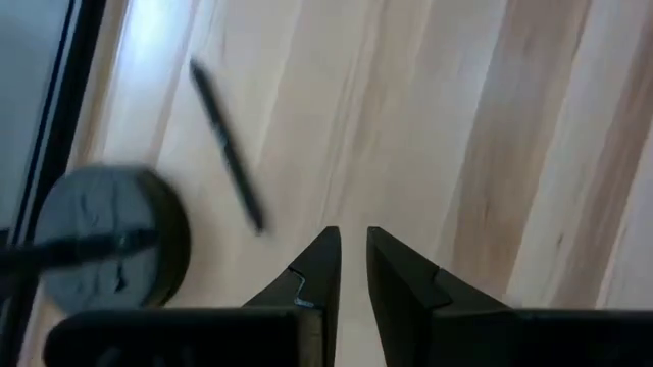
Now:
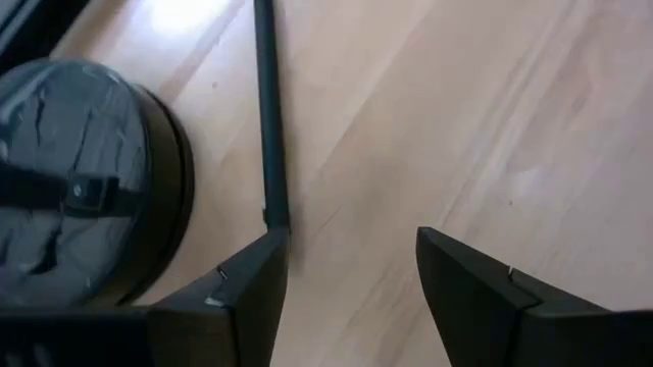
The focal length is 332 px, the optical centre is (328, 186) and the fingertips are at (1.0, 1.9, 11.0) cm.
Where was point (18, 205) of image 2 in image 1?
[94, 258]
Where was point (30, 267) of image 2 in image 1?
[113, 290]
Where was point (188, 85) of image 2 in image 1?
[161, 151]
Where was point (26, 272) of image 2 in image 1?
[112, 292]
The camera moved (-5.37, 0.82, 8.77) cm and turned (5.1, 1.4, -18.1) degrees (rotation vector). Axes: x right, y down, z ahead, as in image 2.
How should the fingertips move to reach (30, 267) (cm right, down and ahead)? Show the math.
Match in image 1: (113, 290)
Lens distortion: small
Corrected for the turn = (113, 290) rotated by (-5.1, -1.4, 18.1) degrees = (69, 248)
Parallax in x = 69 - 30 = 39 px
Pixels from centre = 69 - 328 = -259 px
Depth = (focal length * move right - pixels from centre * move ahead) / parallax = (332 * (-5.37) - (-259) * 8.77) / 39 = (-1782.84 - (-2271.43)) / 39 = 488.59 / 39 = 12.5 cm
Right of the camera: about -11.4 cm
Down from the camera: about 3.1 cm
From the fingertips = (right, down, depth) - fingertips = (-11.4, 3.1, 12.5) - (1.0, 1.9, 11.0) = (-12.4, 1.2, 1.5) cm
Between the fingers? no
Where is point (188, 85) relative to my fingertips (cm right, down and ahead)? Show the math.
Match in image 1: (161, 151)
Lens distortion: small
Corrected for the turn = (161, 151) rotated by (-5.1, -1.4, 18.1) degrees = (168, 129)
Parallax in y = 129 - 85 = 44 px
Pixels from centre = 129 - 186 = -57 px
Depth = (focal length * move down - pixels from centre * move ahead) / parallax = (332 * 0.82 - (-57) * 8.77) / 44 = (272.24 - (-499.89)) / 44 = 772.13 / 44 = 17.5 cm
Right of the camera = (x - centre x) * depth / focal length = (188 - 328) * 17.5 / 332 = -7.4 cm
Down from the camera = (y - centre y) * depth / focal length = (85 - 186) * 17.5 / 332 = -5.3 cm
From the fingertips = (right, down, depth) - fingertips = (-7.4, -5.3, 17.5) - (1.0, 1.9, 11.0) = (-8.4, -7.2, 6.5) cm
Between the fingers? no
